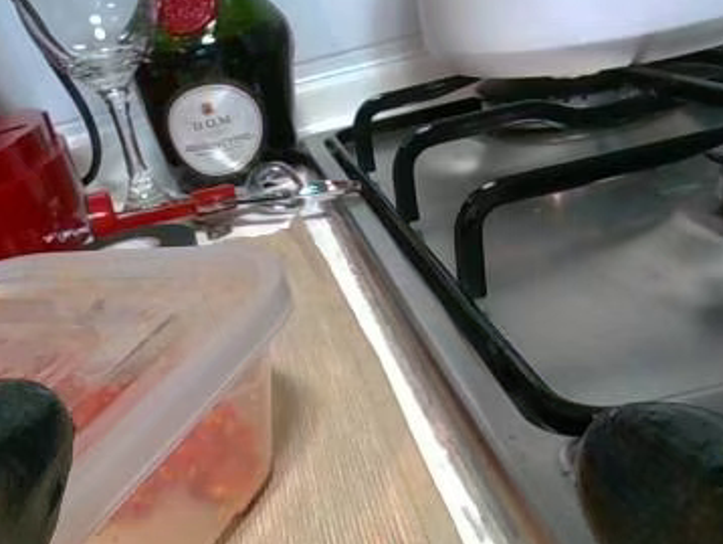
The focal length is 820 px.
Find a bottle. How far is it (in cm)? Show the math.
Location: (215, 81)
Edge pixels: (156, 40), (291, 34)
Apparent span = sqrt((291 - 156)^2 + (40 - 34)^2) = 135 px
True span: about 8.2 cm
Depth = focal length * true span / apparent span = 820 * 8.2 / 135 = 49.8 cm
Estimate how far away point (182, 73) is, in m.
0.470
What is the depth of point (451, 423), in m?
0.232
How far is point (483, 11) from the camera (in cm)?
39.6
